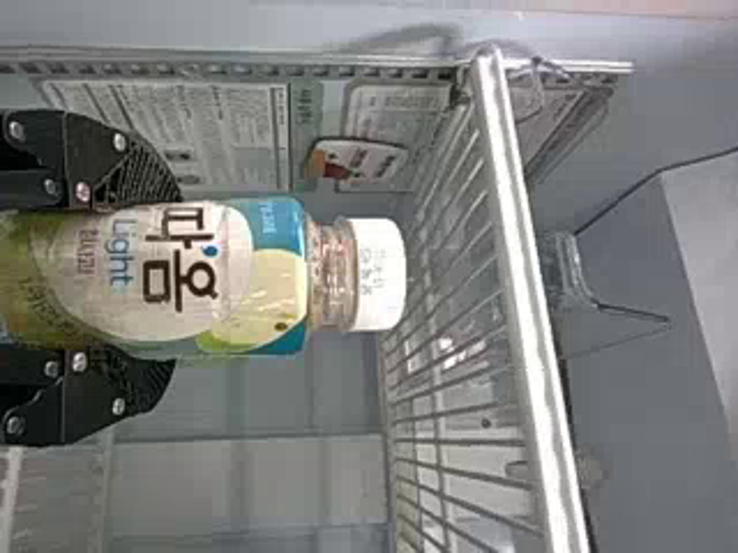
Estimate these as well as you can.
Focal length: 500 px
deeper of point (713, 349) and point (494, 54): Point (713, 349).
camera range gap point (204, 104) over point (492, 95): 0.06 m.
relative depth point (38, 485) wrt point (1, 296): 0.22 m.
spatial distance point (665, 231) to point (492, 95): 0.25 m.
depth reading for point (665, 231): 0.40 m.
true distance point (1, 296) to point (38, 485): 0.31 m.
